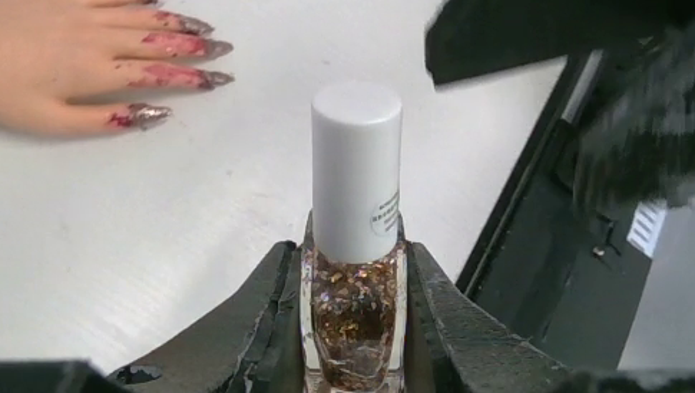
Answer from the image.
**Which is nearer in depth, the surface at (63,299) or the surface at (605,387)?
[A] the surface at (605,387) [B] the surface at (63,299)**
A

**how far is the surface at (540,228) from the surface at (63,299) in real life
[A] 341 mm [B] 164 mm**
A

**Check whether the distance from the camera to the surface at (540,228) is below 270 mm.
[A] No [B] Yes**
A

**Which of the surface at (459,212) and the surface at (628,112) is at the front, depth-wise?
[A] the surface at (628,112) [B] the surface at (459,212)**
A

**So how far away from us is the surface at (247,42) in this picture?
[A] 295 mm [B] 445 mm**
B

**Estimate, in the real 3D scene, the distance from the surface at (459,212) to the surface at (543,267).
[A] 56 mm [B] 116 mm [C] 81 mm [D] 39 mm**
C

